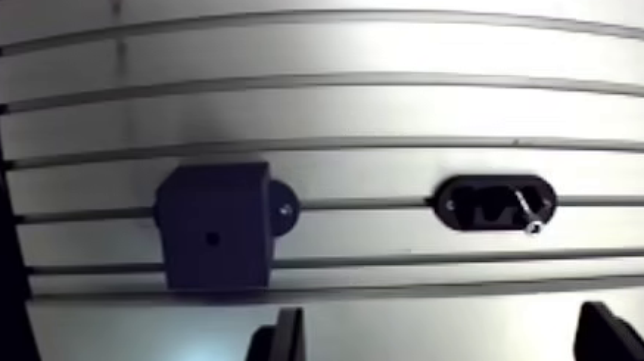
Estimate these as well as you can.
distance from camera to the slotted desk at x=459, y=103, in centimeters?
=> It's roughly 42.5 cm from the lens.
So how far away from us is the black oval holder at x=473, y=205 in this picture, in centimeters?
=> That's 44.1 cm.
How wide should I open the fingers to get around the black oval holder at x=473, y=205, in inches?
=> Just about 1.8 in.
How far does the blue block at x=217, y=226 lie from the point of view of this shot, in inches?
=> Roughly 15.1 in.
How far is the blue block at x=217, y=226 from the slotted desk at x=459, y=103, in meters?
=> 0.207 m or so.
